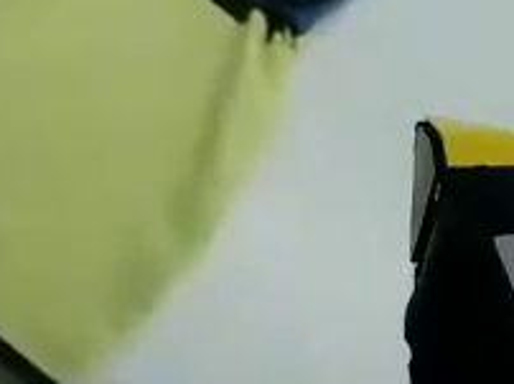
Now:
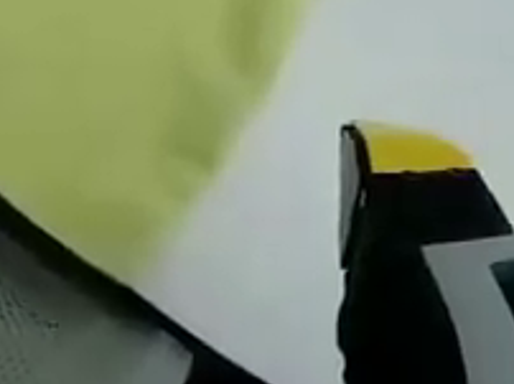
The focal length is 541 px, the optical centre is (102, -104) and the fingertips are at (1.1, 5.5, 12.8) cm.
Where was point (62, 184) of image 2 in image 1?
[24, 312]
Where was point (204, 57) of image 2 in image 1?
[149, 227]
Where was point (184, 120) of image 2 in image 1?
[127, 273]
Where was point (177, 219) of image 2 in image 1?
[116, 345]
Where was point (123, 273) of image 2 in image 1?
[64, 379]
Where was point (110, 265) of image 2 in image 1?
[54, 372]
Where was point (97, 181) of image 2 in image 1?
[53, 311]
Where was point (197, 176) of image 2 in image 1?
[135, 315]
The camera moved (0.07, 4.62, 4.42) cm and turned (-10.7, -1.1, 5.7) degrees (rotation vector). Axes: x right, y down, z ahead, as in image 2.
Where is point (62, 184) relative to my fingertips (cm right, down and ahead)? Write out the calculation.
Same point in image 1: (24, 312)
Lens distortion: too large to triangulate
Depth ≈ 17.0 cm
Right of the camera ≈ -1.4 cm
Down from the camera ≈ 10.1 cm
From the fingertips = (right, down, depth) - fingertips = (-1.4, 10.1, 17.0) - (1.1, 5.5, 12.8) = (-2.5, 4.6, 4.2) cm
If I closed now, would that point be between the fingertips? no
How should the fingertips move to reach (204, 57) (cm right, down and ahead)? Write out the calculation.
Same point in image 1: (149, 227)
Lens distortion: too large to triangulate
Depth ≈ 19.9 cm
Right of the camera ≈ 3.9 cm
Down from the camera ≈ 6.2 cm
From the fingertips = (right, down, depth) - fingertips = (3.9, 6.2, 19.9) - (1.1, 5.5, 12.8) = (2.8, 0.7, 7.1) cm
If I closed now, would that point be between the fingertips? no
